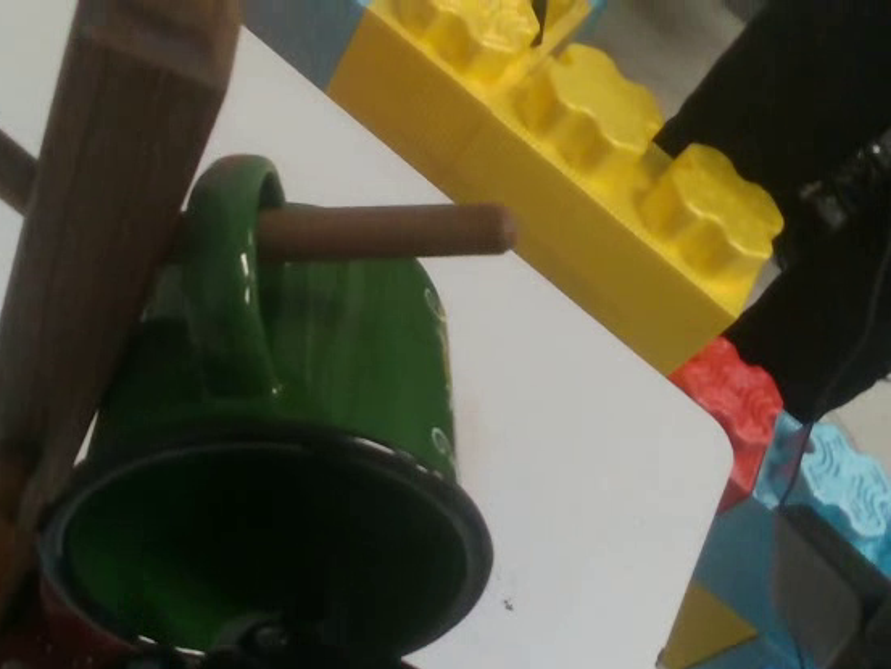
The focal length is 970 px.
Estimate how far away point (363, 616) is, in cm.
22.2
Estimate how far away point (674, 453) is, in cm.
61.4
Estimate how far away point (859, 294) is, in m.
0.937
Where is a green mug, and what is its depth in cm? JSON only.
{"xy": [266, 474], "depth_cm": 23.1}
